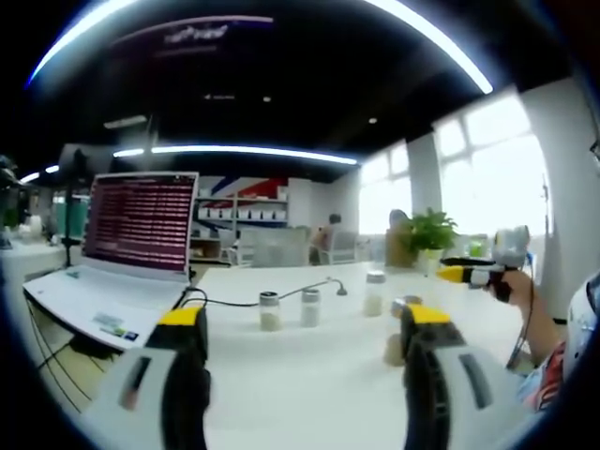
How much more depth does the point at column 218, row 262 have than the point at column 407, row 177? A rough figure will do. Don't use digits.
One thousand three hundred seventy-five millimetres
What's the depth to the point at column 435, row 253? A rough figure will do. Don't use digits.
Eight hundred ninety-two millimetres
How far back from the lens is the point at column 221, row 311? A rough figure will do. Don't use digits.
Four hundred eighty-one millimetres
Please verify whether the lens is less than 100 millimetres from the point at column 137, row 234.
No
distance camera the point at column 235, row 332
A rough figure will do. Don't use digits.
Three hundred seventy-nine millimetres
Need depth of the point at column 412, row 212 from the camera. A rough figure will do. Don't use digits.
Two thousand nine hundred thirteen millimetres
